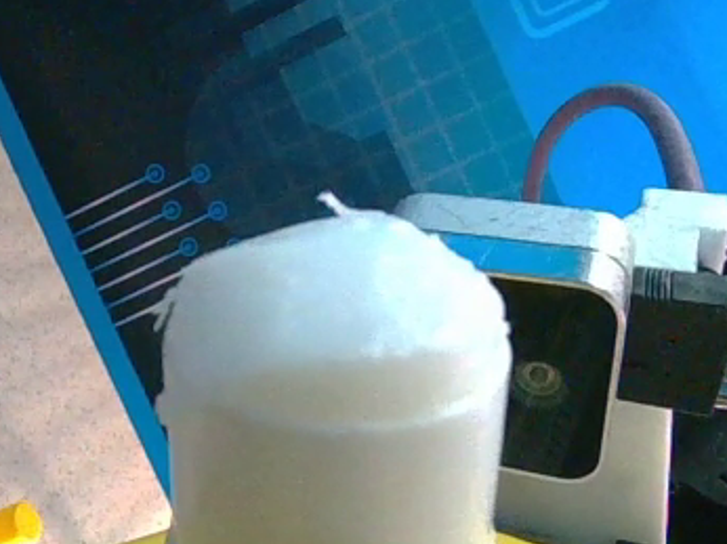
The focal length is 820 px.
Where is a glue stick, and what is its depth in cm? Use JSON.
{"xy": [339, 347], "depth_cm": 5.5}
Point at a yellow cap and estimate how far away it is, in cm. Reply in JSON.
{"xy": [7, 530], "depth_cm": 46.0}
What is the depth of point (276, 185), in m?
0.736
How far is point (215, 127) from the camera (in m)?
0.740
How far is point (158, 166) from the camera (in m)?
0.752
